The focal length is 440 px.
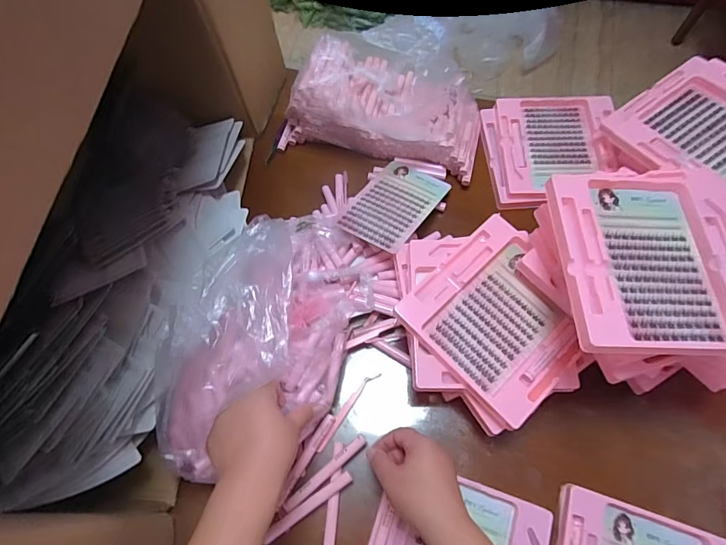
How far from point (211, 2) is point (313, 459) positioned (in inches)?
23.23

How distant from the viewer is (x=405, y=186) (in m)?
0.69

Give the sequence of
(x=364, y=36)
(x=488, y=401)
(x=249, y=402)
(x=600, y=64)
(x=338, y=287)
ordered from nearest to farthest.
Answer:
(x=249, y=402) < (x=488, y=401) < (x=338, y=287) < (x=364, y=36) < (x=600, y=64)

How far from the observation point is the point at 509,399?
493mm

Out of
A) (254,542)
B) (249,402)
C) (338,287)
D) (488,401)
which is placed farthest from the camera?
(338,287)

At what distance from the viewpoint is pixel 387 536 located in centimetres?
50.3

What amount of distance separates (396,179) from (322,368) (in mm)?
320

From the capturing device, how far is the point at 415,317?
1.715 feet

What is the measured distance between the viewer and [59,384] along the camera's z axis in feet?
1.45

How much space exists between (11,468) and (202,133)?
49.3 centimetres

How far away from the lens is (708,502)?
0.53 m

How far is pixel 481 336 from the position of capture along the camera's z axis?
52.6 cm

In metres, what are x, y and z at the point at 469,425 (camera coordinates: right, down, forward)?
(0.137, 0.195, 0.560)

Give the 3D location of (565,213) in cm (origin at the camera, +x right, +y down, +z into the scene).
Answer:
(21.0, -6.1, 45.3)

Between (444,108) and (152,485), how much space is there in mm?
650

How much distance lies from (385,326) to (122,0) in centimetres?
45.4

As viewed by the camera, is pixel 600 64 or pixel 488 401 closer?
pixel 488 401

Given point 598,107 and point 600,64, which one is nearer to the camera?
point 598,107

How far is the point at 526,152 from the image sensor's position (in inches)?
28.17

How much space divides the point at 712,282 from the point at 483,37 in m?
1.88

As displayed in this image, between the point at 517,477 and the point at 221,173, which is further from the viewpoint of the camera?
the point at 221,173

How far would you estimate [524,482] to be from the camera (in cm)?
53.6

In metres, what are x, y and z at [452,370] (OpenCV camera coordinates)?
(0.104, 0.114, 0.510)
